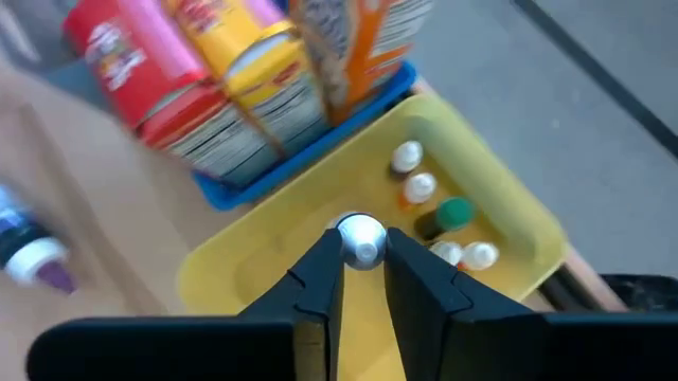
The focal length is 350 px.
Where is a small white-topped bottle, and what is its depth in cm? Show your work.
Location: (360, 239)
Opposite edges: (350, 213), (375, 266)
Size in the image = sqrt((375 - 350)^2 + (266 - 213)^2) = 59 px
Real size ≈ 1.8 cm
Distance = focal length * real size / size in the image = 350 * 1.8 / 59 = 10.7 cm
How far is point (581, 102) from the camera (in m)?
1.241
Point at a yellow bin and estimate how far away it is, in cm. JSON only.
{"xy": [509, 228], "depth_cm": 21.9}
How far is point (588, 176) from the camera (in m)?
1.163
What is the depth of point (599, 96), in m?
1.249
